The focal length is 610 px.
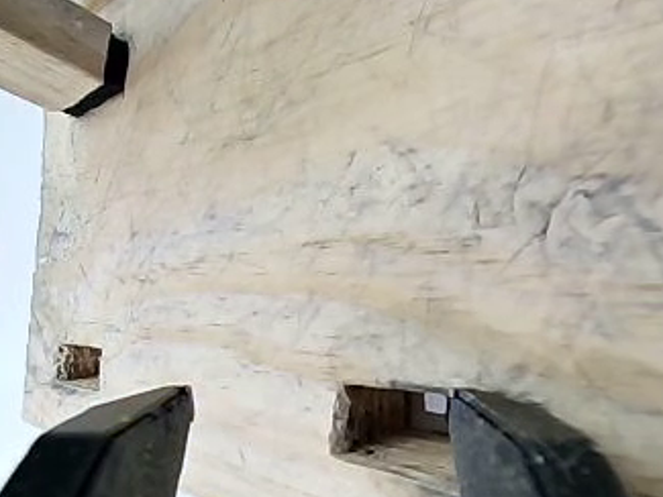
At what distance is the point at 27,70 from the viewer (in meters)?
0.20

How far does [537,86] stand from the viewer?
9.7 centimetres

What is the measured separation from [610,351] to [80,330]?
0.17 m

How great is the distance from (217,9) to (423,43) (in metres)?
0.07

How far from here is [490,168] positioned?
9.9cm

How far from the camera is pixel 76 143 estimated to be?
22.9 cm

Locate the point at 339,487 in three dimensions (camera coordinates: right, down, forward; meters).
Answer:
(0.001, 0.044, 0.108)

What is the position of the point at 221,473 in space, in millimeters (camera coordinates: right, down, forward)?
(-25, 50, 130)

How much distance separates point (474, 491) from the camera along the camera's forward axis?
0.08m

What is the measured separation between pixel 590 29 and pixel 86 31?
157 millimetres

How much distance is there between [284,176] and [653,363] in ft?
0.27

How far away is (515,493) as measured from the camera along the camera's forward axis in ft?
0.21

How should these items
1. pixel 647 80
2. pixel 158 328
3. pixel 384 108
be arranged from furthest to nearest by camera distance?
pixel 158 328 > pixel 384 108 > pixel 647 80

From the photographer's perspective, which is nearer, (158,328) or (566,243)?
(566,243)

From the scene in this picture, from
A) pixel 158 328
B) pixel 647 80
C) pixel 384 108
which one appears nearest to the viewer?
pixel 647 80

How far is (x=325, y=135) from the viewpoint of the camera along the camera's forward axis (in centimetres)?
12.6

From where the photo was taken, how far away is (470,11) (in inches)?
4.26

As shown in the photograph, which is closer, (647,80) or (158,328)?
(647,80)

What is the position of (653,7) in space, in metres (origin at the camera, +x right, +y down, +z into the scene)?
(0.042, -0.030, 0.088)

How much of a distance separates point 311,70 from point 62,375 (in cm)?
13.7

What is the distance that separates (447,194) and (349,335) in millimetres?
30

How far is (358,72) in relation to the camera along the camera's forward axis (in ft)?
0.41

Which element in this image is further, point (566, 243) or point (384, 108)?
point (384, 108)
